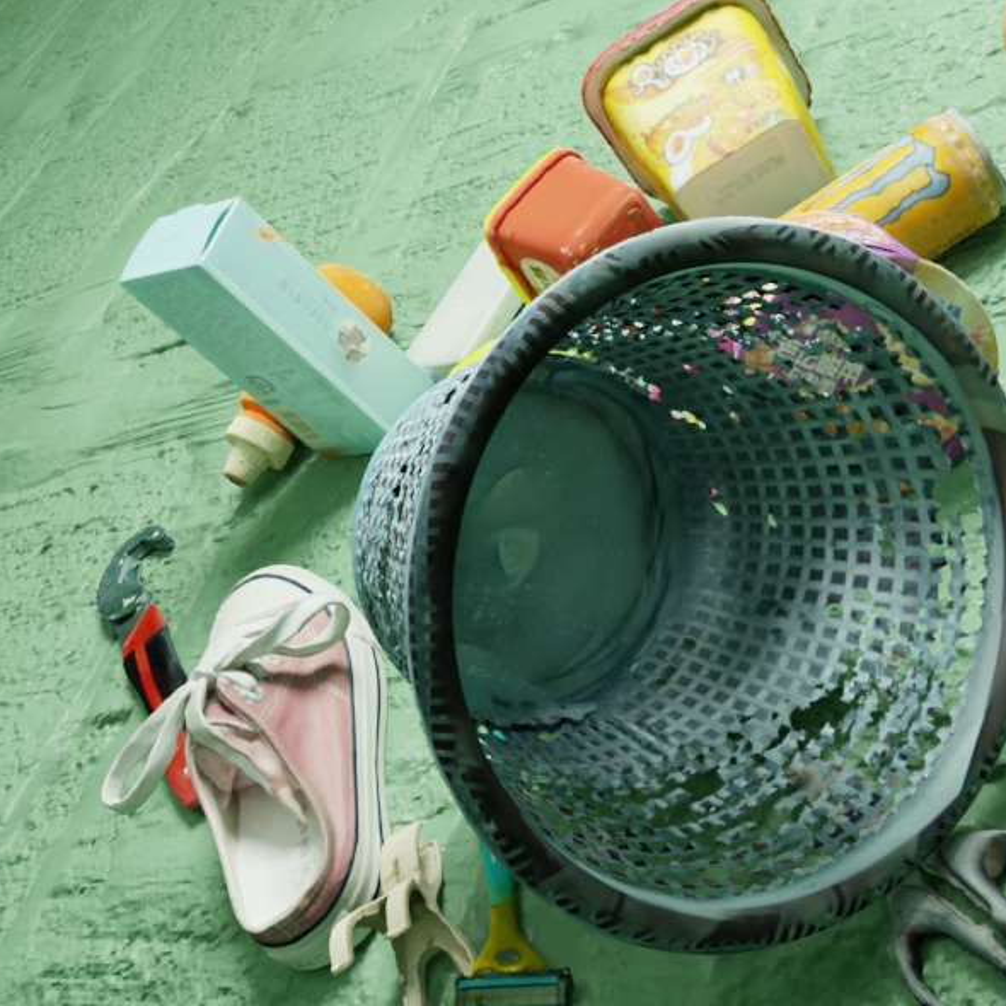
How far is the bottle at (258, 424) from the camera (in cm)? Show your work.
Edge pixels: (368, 277), (241, 488)
Physical size parallel to the image plane ≈ 15.3 cm
Size in the image = √((368 − 241)² + (488 − 277)²) = 246 px
Focal length ≈ 1560 px
Depth = focal length × physical size / size in the image = 1560 × 15.3 / 246 = 97.0 cm
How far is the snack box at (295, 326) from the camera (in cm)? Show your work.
Edge pixels: (154, 221), (390, 427)
Physical size parallel to the image plane ≈ 17.6 cm
Size in the image = √((390 − 154)² + (427 − 221)²) = 313 px
Depth = focal length × physical size / size in the image = 1560 × 17.6 / 313 = 87.7 cm
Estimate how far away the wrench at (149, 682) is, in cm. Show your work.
Edge pixels: (154, 524), (185, 807)
Physical size parallel to the image plane ≈ 15.8 cm
Size in the image = √((185 − 154)² + (807 − 524)²) = 285 px
Depth = focal length × physical size / size in the image = 1560 × 15.8 / 285 = 86.5 cm
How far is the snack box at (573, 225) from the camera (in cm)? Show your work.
Edge pixels: (500, 266), (637, 188)
Physical size parallel to the image plane ≈ 8.6 cm
Size in the image = √((637 − 500)² + (266 − 188)²) = 158 px
Depth = focal length × physical size / size in the image = 1560 × 8.6 / 158 = 84.9 cm
